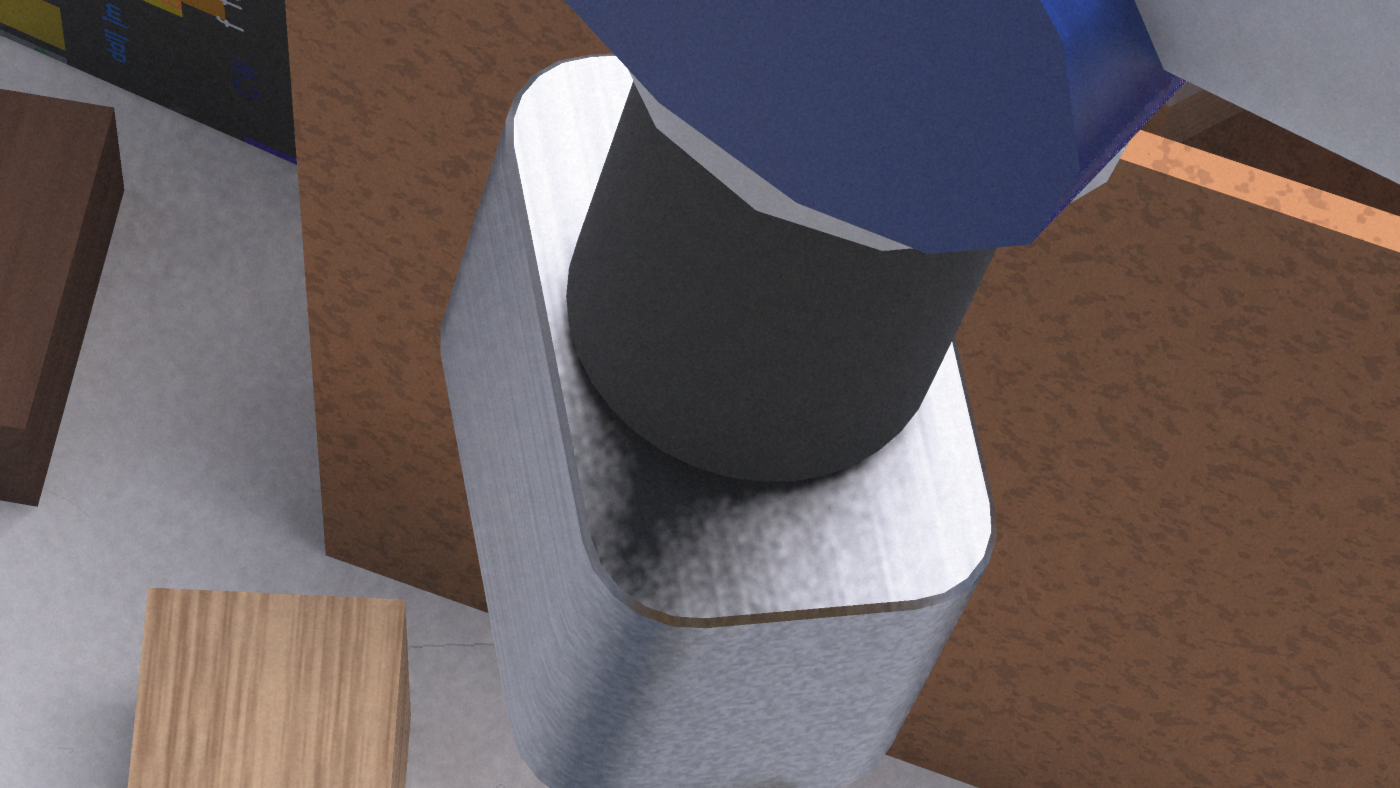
Question: Let me know the depth of the spot at pixel x=1163, y=630. Reply in plain English.
Answer: Somewhere near 0.947 m.

Question: Say which is more distant from the camera: the spot at pixel x=1154, y=729 or the spot at pixel x=682, y=309. Reply in plain English.
Answer: Looks like the spot at pixel x=1154, y=729.

Question: If I'm looking through this camera, how far away is the spot at pixel x=139, y=696? Reply in plain English.
Answer: Roughly 0.977 m.

